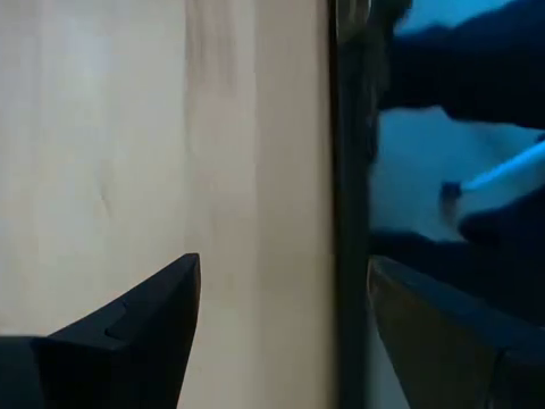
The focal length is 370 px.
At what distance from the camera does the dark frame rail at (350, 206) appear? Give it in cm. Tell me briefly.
The depth is 25.0 cm.
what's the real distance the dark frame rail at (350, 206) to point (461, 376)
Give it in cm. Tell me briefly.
My estimate is 18.5 cm.
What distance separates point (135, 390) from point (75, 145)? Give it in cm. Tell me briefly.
They're about 20.8 cm apart.
